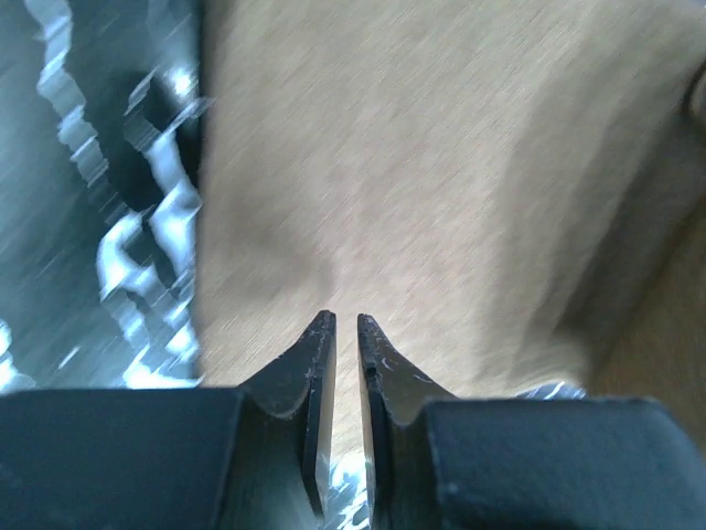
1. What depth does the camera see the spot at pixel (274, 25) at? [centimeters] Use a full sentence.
Along the camera's viewing axis, the spot at pixel (274, 25) is 11.8 cm out.
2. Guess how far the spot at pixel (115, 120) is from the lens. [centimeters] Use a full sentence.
The camera is separated from the spot at pixel (115, 120) by 11.0 cm.
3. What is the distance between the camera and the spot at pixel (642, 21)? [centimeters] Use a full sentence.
The spot at pixel (642, 21) is at a depth of 18.4 cm.
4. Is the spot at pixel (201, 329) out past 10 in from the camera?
Nope.
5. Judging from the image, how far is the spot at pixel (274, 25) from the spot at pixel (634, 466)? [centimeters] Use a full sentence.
Measured in 3D, the distance from the spot at pixel (274, 25) to the spot at pixel (634, 466) is 12.7 cm.
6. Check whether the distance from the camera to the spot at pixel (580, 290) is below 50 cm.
Yep.
